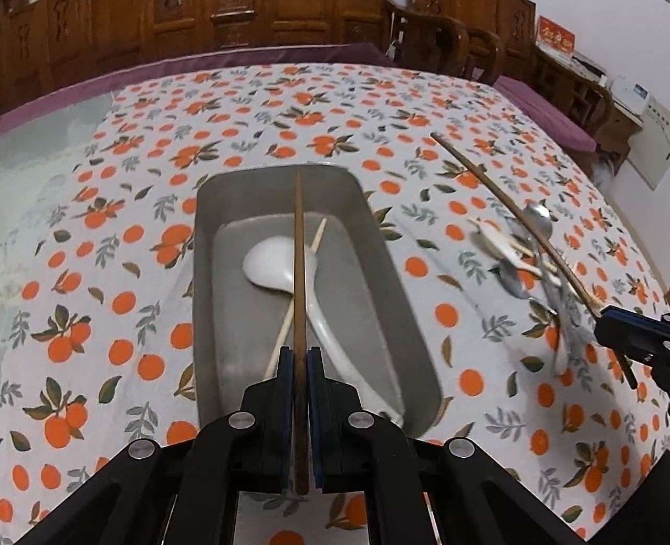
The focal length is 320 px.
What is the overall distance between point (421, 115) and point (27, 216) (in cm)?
57.6

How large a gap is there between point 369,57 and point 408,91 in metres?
0.60

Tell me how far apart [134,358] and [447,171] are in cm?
37.6

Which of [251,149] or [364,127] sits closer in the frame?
[251,149]

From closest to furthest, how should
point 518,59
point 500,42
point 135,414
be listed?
1. point 135,414
2. point 500,42
3. point 518,59

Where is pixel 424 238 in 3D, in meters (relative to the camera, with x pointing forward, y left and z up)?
(0.290, -0.082, 0.031)

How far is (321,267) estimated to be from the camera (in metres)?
0.25

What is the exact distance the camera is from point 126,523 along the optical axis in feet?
0.12

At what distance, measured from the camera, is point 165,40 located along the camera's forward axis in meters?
0.84

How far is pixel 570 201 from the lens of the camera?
38.7 centimetres

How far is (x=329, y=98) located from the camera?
1.468 feet

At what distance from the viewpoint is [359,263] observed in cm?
25.9

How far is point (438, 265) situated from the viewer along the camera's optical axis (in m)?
0.27

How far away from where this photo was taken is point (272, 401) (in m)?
0.09

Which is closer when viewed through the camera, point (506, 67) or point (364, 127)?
point (364, 127)

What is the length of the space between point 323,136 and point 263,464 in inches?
14.74

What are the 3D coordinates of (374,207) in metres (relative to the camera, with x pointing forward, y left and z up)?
(0.306, -0.039, 0.062)

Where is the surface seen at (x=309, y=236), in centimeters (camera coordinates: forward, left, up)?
(26.7, 2.1, 3.0)

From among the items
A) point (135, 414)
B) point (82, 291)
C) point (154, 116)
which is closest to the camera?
point (135, 414)

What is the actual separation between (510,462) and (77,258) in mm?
398

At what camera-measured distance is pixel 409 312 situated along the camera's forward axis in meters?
0.18

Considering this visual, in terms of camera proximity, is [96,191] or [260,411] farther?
[96,191]

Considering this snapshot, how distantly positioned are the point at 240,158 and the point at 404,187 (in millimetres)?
180
